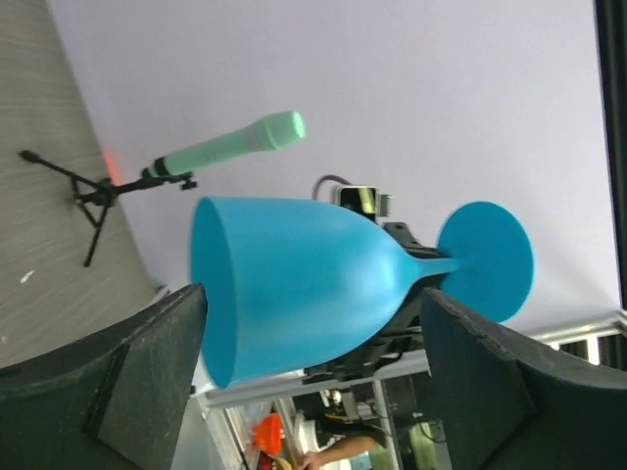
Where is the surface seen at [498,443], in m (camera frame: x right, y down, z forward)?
(0.035, 0.039, 0.078)

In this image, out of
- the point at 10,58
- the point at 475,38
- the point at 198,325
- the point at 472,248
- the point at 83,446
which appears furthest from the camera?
the point at 475,38

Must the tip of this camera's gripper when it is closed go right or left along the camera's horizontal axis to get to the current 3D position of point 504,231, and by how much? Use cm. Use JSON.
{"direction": "right", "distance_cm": 10.8}

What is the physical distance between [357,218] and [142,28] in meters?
0.757

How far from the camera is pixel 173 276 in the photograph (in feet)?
2.980

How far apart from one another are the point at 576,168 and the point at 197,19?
0.760m

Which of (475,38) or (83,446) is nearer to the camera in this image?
(83,446)

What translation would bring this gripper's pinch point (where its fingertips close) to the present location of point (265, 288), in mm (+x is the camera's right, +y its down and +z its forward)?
(-16, 1, 3)

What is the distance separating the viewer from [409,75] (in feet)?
2.517

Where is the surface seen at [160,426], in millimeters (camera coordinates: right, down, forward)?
(-37, 46, 101)

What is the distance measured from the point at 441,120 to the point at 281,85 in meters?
0.304

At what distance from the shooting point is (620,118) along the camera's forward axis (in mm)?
2386

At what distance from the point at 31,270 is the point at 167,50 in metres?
0.453

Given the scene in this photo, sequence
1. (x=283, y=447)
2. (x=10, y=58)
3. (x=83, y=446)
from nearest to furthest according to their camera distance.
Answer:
(x=83, y=446) < (x=10, y=58) < (x=283, y=447)

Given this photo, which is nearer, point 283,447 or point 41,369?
point 41,369

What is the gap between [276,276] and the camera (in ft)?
0.511

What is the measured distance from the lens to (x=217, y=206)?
0.555ft

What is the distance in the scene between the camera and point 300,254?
0.163 meters

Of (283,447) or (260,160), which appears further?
(283,447)

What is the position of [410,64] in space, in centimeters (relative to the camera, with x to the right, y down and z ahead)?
(17.6, -30.9, 76.1)

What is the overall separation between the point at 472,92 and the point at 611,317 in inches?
22.51

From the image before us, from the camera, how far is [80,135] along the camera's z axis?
0.746 m

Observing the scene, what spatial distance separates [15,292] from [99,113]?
0.412 m

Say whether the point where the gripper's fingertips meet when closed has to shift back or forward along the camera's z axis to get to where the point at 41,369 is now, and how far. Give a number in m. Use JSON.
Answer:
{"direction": "back", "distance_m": 0.078}

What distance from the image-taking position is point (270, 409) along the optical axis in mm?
1340

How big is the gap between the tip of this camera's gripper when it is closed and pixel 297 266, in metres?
0.014

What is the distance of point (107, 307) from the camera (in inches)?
27.76
